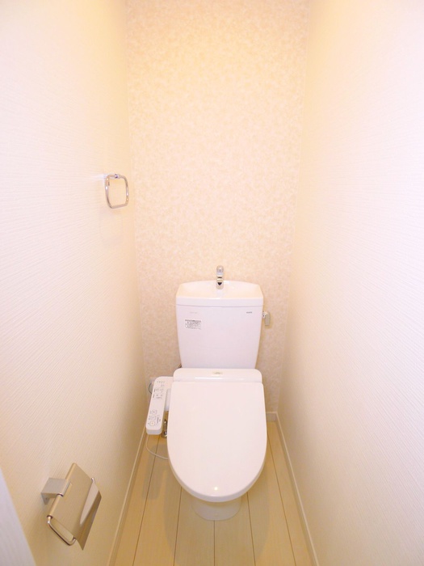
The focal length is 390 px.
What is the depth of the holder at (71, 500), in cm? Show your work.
Endpoints: (72, 464), (72, 545)
Real size ≈ 18.0 cm
Apparent size = 545 - 464 = 81 px
Distance = focal length * real size / apparent size = 390 * 18.0 / 81 = 86.7 cm
